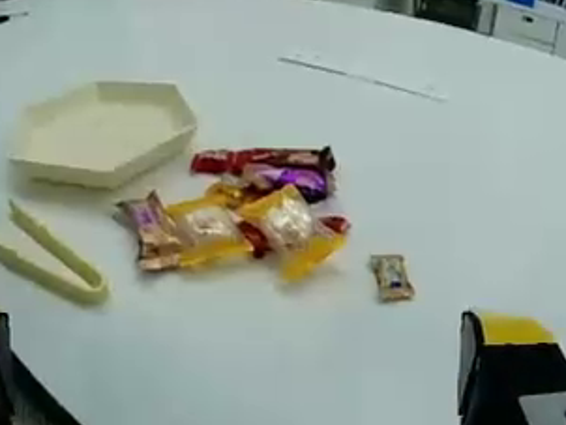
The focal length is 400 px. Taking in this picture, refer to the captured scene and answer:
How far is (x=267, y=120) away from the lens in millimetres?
467

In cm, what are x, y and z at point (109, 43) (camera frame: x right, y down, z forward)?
(-35.6, -34.2, 70.8)

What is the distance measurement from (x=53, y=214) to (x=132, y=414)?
20.1 centimetres

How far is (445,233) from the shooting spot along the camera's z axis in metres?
0.325

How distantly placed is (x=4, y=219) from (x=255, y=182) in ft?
0.763

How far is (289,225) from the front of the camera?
0.282m

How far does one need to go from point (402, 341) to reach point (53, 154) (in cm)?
37.6

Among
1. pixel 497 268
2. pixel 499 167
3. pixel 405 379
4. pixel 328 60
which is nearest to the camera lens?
pixel 405 379

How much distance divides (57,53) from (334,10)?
757mm

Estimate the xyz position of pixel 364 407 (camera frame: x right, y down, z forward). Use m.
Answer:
(0.049, 0.114, 0.207)

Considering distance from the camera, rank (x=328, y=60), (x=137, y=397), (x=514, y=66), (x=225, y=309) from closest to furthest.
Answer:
(x=137, y=397), (x=225, y=309), (x=328, y=60), (x=514, y=66)

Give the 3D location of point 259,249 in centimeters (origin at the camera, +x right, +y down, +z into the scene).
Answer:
(-1.7, 2.8, 29.2)

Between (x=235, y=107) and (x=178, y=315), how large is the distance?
317mm

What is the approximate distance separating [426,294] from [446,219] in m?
0.094

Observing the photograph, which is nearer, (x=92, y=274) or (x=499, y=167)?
(x=92, y=274)

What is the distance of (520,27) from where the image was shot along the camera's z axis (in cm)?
184.6

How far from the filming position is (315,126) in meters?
0.463

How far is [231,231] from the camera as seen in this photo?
0.950 feet

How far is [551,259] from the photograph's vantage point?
0.297 m

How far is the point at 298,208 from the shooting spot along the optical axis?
292 millimetres

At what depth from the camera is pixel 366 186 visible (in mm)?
374

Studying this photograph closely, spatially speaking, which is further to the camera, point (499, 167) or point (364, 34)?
point (364, 34)

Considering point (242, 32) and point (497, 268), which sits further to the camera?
point (242, 32)
